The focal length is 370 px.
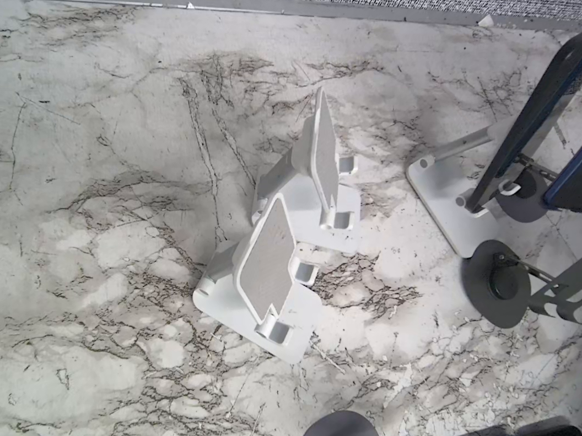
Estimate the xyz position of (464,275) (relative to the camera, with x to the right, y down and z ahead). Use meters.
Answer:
(0.176, 0.059, 0.427)

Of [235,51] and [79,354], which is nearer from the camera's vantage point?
[79,354]

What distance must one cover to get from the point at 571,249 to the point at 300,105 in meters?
0.353

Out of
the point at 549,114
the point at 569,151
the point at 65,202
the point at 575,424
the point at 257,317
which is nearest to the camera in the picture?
the point at 257,317

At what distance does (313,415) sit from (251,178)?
0.212m

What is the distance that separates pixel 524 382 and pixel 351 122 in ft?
1.008

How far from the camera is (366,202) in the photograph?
412mm

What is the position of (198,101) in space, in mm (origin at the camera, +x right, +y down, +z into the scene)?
(-96, -111, 377)

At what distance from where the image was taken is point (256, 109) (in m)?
0.399

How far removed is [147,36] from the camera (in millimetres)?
379

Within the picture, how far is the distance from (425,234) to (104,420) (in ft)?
1.157

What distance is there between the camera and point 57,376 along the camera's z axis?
25.1 centimetres

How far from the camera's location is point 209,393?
291mm

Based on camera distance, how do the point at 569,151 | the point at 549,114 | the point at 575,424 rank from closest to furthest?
1. the point at 549,114
2. the point at 575,424
3. the point at 569,151

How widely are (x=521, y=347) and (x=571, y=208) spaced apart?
145 millimetres

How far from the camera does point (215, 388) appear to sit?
294mm

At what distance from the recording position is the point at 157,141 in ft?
1.133

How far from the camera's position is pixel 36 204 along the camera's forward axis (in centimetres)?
28.4

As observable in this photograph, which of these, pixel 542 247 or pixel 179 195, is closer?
pixel 179 195

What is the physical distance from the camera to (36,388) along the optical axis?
0.242m

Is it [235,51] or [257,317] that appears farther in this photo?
[235,51]

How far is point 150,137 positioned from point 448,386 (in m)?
0.363

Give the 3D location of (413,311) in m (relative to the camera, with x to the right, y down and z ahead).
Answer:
(0.117, 0.088, 0.391)
